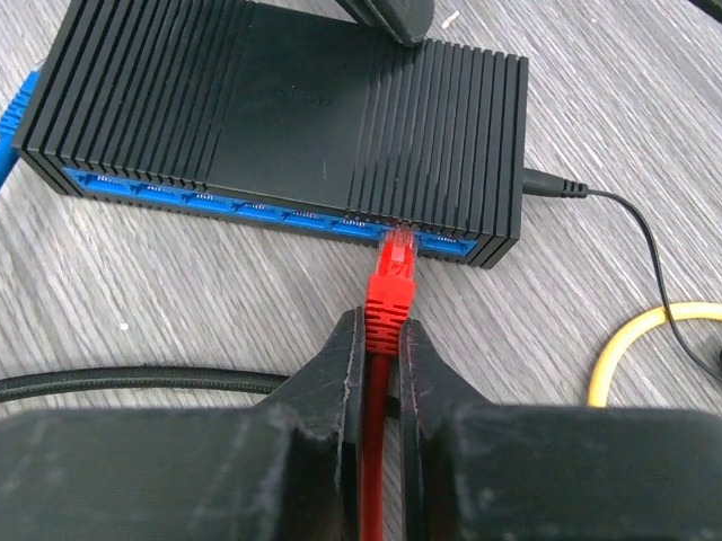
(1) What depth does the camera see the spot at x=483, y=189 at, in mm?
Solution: The spot at x=483, y=189 sits about 137 millimetres away.
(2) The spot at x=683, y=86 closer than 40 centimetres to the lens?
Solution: yes
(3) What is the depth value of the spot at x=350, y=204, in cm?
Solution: That's 13.4 centimetres.
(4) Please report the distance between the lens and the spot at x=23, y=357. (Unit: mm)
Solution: The camera is 143 millimetres from the spot at x=23, y=357.
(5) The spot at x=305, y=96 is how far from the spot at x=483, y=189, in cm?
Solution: Around 5.7 centimetres, point to point.
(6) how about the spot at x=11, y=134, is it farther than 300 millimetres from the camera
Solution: no
